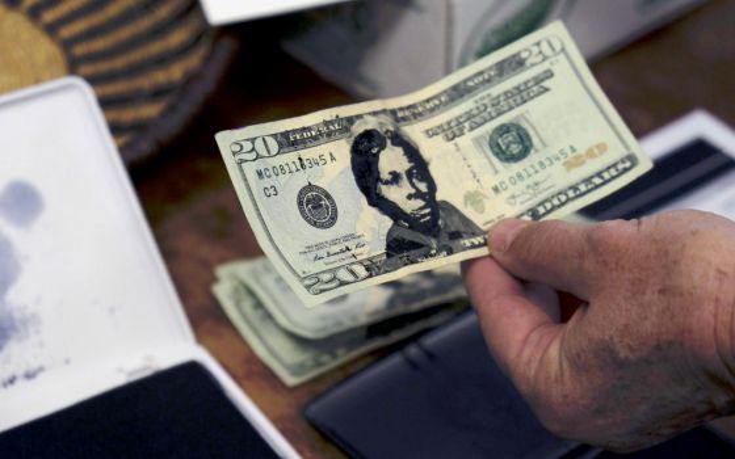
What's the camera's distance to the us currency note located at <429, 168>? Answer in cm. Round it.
~57 centimetres
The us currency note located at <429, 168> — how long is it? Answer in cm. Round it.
~14 centimetres
